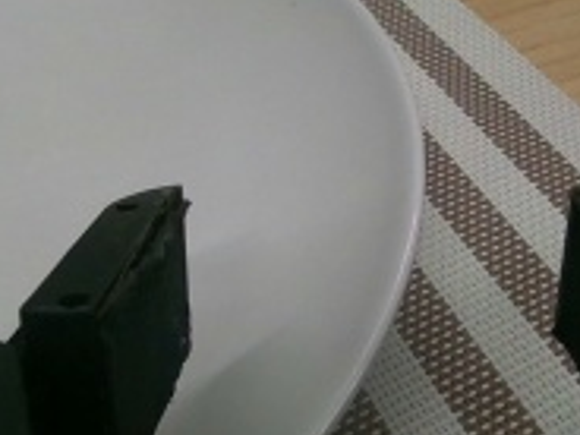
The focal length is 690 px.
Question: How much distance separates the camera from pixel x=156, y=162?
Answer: It's about 150 mm away.

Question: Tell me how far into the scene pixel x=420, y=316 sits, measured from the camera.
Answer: About 129 mm from the camera.

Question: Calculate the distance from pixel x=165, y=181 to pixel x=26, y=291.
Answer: It's about 35 mm.

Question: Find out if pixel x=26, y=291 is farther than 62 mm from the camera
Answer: Yes

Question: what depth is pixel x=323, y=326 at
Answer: Its depth is about 115 mm.

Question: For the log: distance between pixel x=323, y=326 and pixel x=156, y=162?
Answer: Best guess: 58 mm.

